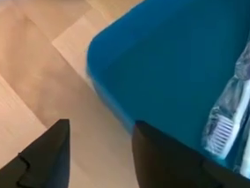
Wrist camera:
Input: how far is it the blue bin at <219, 33> to the spot at <40, 8>
Give it in centimeters.
Output: 15
Input: What's the camera's distance to the blue bin at <219, 33> (centimeters)?
Output: 26
Input: Straight-line distance, the spot at <183, 123> to the spot at <84, 5> (centimeters)?
Output: 13
Input: Tell me the distance from the viewpoint to the spot at <40, 8>. Give it in centimeters.
Output: 23
Input: What's the camera depth reading for the spot at <84, 5> (centimeters)?
Output: 24
